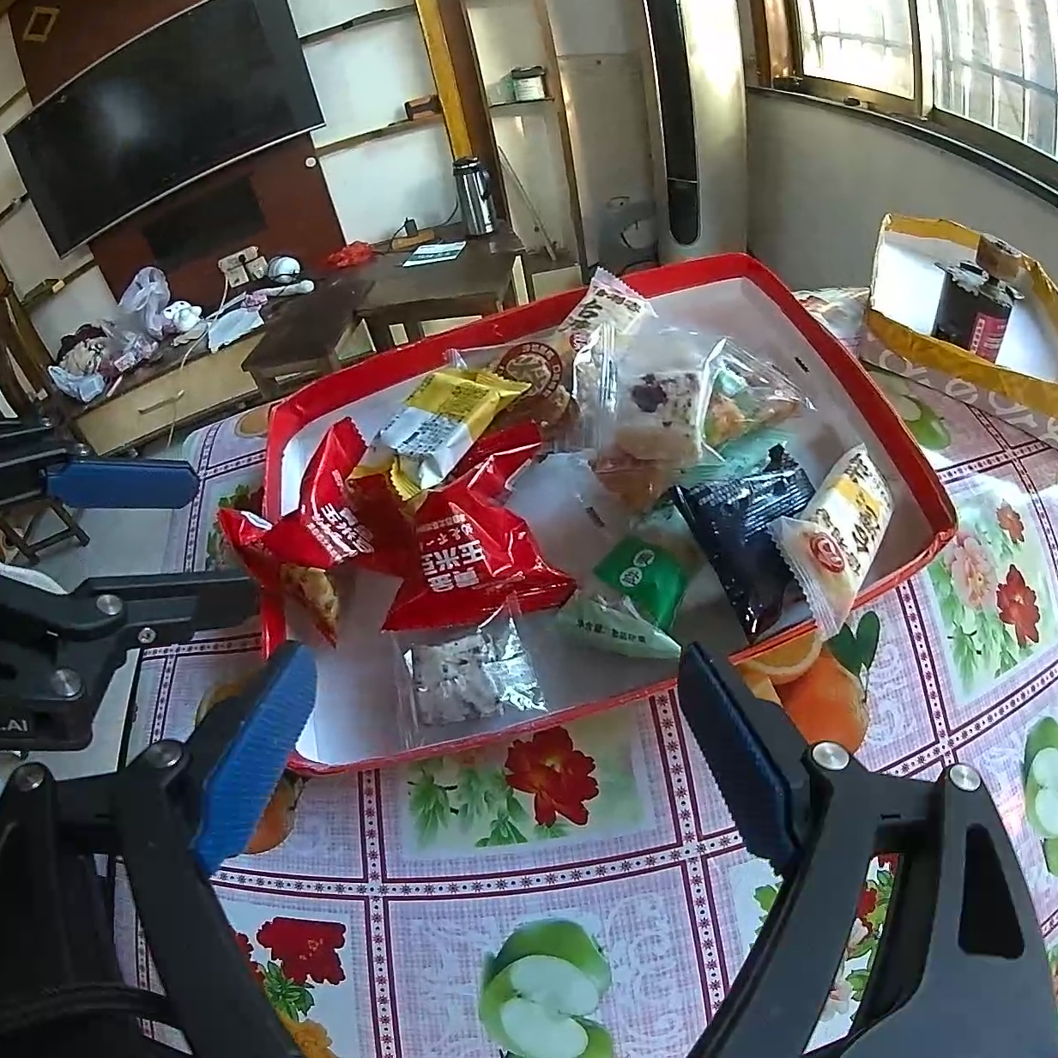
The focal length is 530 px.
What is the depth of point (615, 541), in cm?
20.2
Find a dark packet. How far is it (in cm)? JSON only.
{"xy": [750, 518], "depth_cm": 17.0}
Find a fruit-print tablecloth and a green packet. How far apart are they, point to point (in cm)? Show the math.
Fruit-print tablecloth: at (587, 887), depth ≈ 15.5 cm
Green packet: at (638, 578), depth ≈ 18.0 cm
Difference across the image ≈ 11.5 cm
Depth difference = 18.0 - 15.5 = 2.5 cm
Straight-line distance = sqrt(difference across the image^2 + depth difference^2) = sqrt(11.5^2 + 2.5^2) = 11.8 cm
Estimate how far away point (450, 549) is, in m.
0.189
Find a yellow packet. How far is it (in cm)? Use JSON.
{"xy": [441, 415], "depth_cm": 20.8}
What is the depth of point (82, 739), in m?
0.079
